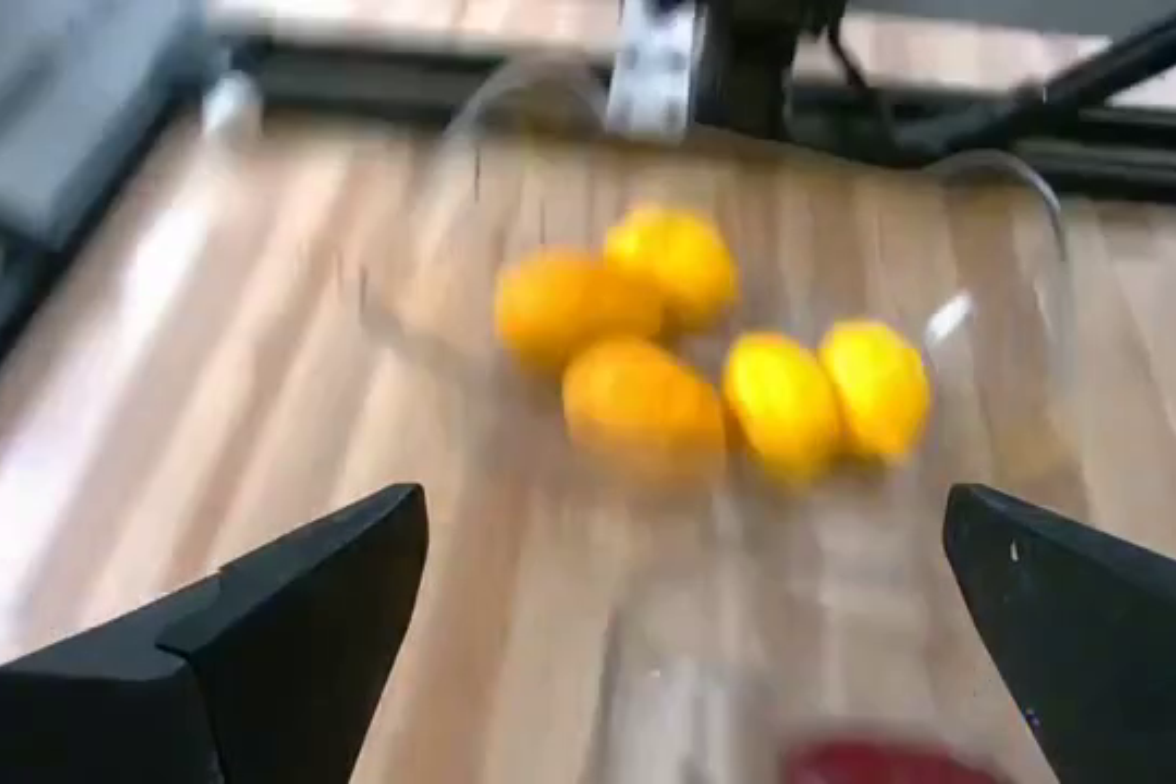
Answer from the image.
Taking its longest dimension, the orange lemon-like fruit at x=874, y=362 measures about 67 mm.
